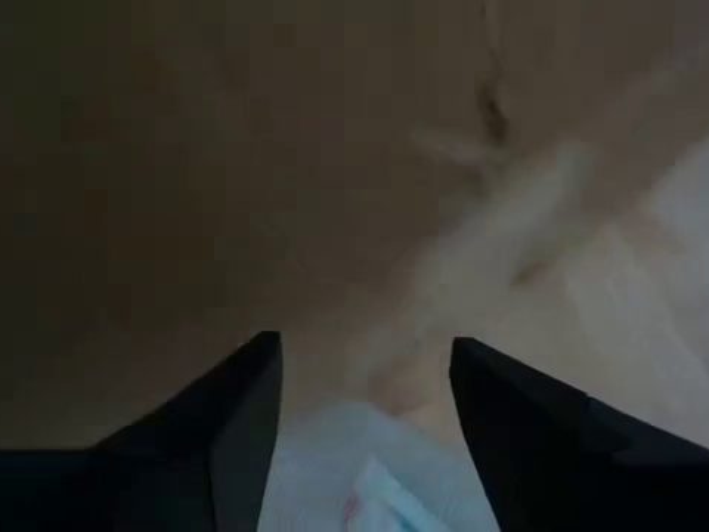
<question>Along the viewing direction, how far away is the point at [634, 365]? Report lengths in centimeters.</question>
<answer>27.1</answer>
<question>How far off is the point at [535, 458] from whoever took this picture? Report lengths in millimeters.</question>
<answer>73</answer>
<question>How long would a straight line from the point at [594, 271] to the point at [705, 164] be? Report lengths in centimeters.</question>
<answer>9.5</answer>
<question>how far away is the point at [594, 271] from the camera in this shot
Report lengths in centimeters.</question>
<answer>28.9</answer>
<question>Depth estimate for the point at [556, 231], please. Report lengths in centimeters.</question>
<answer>29.4</answer>
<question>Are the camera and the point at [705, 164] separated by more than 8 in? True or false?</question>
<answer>True.</answer>
